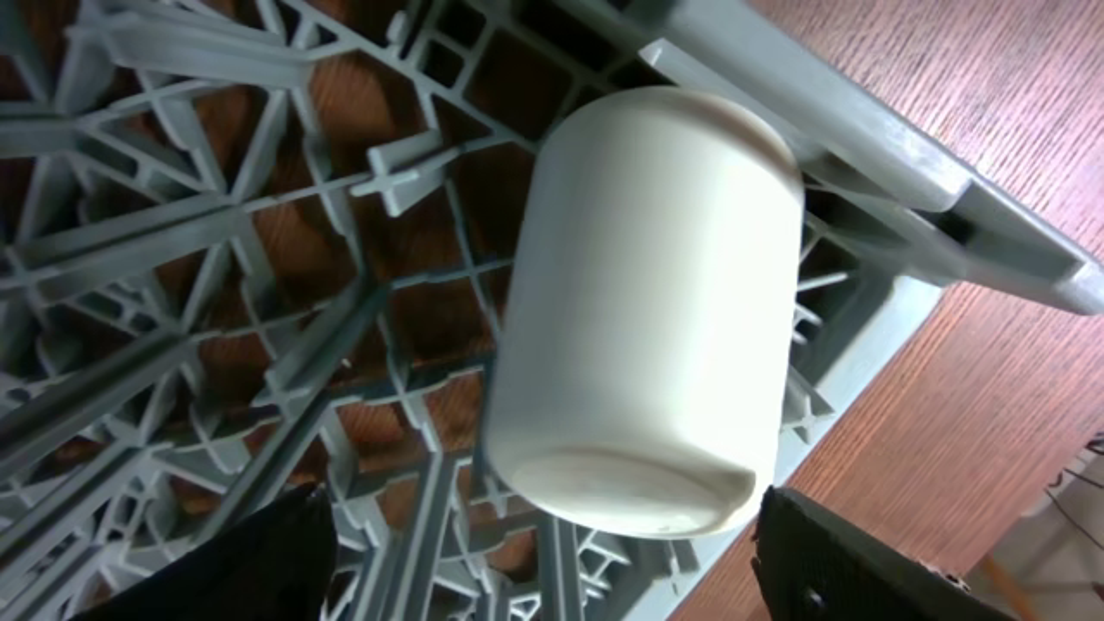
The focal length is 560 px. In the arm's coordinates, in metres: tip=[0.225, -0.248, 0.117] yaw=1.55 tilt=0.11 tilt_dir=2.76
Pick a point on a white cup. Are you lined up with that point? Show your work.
White cup: pixel (633, 413)
Going straight down, the gripper lands at: (535, 305)
Error right in the image ≈ 0.016 m
Error up in the image ≈ 0.014 m, after correcting for the viewing angle (in raw pixels, the point is below the landing spot)
Image right, in the arm's axes = (cos(yaw), sin(yaw)) = (cos(1.55), sin(1.55)) = (0.021, 1.000)
Image up, in the arm's axes = (-sin(yaw), cos(yaw)) = (-1.000, 0.021)
Move = error right * image right + error up * image up = 0.016 * (0.021, 1.000) + 0.014 * (-1.000, 0.021) = (-0.014, 0.016) m
Target = tip + move = (0.225, -0.248) + (-0.014, 0.016) = (0.211, -0.232) m
Length of the move = sqrt((-0.014)^2 + 0.016^2) = 0.021 m
Lined up (within 0.02 m)? 0.021 >= 0.02, so no
